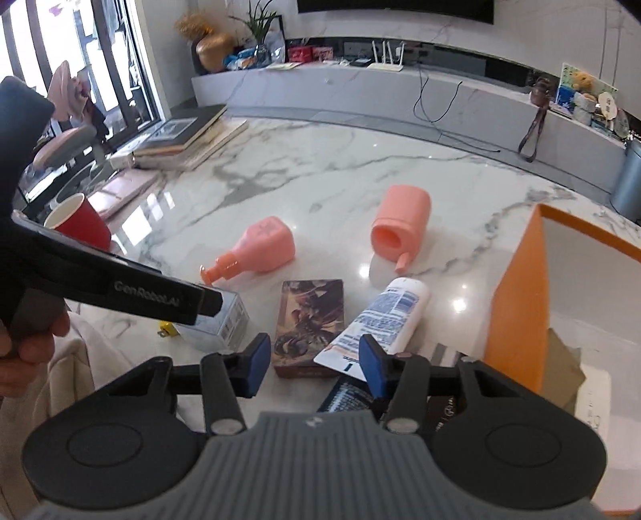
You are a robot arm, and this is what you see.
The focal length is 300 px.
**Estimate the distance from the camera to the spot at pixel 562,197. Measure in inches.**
14.8

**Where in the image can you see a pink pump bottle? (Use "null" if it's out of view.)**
259,246

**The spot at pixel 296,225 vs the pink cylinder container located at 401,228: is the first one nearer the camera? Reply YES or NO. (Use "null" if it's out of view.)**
NO

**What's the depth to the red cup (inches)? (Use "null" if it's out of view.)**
12.4

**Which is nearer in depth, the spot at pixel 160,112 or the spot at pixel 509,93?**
spot at pixel 509,93

